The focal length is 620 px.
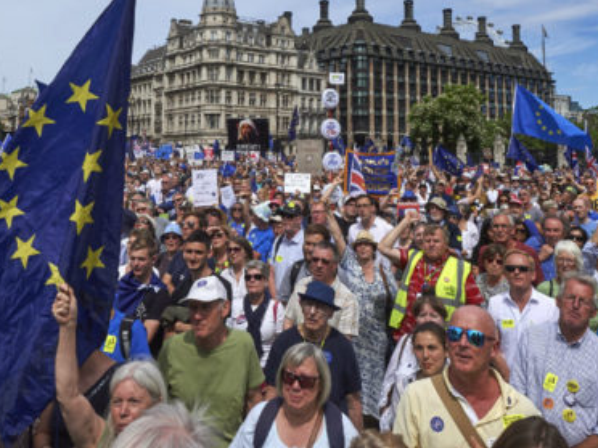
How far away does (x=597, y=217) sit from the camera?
1088cm

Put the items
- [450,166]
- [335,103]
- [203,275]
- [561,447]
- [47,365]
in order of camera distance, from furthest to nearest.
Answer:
[335,103], [450,166], [203,275], [47,365], [561,447]

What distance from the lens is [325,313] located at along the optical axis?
425 cm

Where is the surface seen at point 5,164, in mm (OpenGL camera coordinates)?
(-1760, 357, -3652)

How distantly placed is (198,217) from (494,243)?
3578 millimetres

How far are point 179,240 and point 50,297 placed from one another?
4.33 meters

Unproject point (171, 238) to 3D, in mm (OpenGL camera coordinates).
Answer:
(-1597, -179, -7671)

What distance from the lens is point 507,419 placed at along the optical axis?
10.9 feet

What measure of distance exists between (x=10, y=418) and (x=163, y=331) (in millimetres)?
1814

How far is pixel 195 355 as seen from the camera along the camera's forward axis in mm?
3882

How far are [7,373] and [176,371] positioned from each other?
38.9 inches

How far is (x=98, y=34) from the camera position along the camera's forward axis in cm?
380

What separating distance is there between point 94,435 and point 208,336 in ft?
3.12

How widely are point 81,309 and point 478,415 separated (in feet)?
7.39

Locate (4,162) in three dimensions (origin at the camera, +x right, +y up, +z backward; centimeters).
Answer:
(-177, 37, -366)

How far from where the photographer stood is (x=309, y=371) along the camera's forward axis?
3182 mm

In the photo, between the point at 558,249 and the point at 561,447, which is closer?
the point at 561,447

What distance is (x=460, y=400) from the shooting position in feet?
11.1

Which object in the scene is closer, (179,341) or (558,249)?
(179,341)

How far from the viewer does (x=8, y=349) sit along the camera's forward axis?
3.32 meters

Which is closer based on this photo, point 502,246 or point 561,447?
point 561,447

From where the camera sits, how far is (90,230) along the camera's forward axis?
353 centimetres

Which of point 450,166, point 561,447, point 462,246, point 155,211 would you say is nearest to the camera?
point 561,447
